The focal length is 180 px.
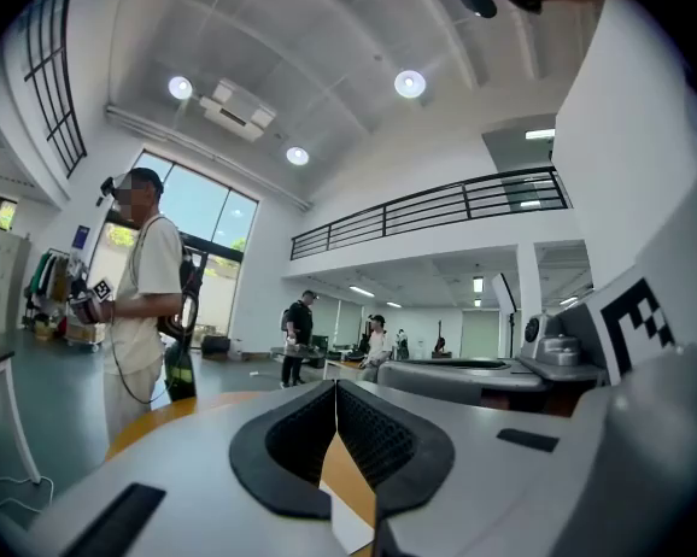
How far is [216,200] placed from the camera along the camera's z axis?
3830mm

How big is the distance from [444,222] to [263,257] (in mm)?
4240

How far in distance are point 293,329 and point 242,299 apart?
2.297 m

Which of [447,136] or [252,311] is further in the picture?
[252,311]

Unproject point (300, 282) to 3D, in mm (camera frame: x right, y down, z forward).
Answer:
(-1437, 121, 5387)

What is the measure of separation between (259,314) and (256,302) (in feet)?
1.078

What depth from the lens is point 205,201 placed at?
3.615 m

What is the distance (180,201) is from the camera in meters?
3.133

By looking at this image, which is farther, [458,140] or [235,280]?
[235,280]

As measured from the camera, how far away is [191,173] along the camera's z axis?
3.304 m

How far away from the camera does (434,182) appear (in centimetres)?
306.2

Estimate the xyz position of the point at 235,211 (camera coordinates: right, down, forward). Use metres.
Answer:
(-2.960, -1.839, 4.236)

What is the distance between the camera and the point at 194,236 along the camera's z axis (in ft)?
11.125

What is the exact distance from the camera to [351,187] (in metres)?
4.353

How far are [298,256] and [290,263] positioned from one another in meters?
0.340

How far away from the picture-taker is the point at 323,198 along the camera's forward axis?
16.263 feet

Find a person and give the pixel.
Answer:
[142, 304]
